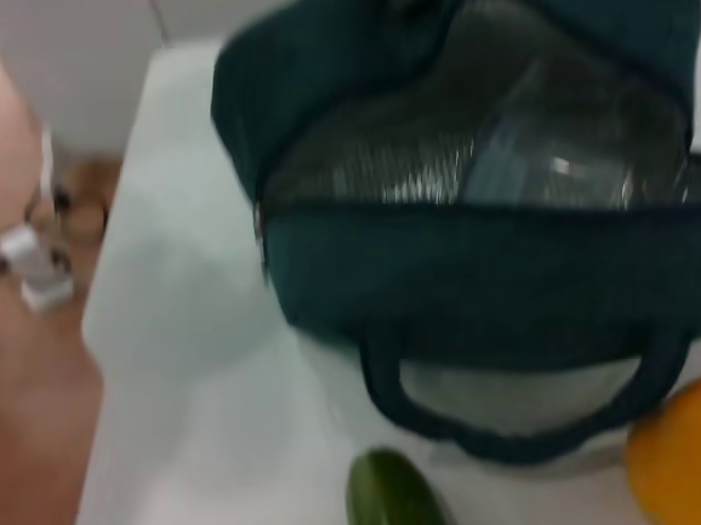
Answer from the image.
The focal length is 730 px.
Q1. Point to a loop handle. If something is missing from the image, reply "NOT_FOUND".
A1. (513, 412)

Q2. What's the camera depth reading for the spot at pixel (121, 461), in millimeters?
A2. 376

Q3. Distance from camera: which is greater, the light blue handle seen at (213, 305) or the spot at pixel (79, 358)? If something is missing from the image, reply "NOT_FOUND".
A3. NOT_FOUND

Q4. I'd like the distance from the camera to the cucumber. Give it in millimeters. If something is missing from the image, reply "NOT_FOUND".
A4. 301

Q5. More than 300 millimetres between the camera and the spot at pixel (699, 118)?
A5. Yes.

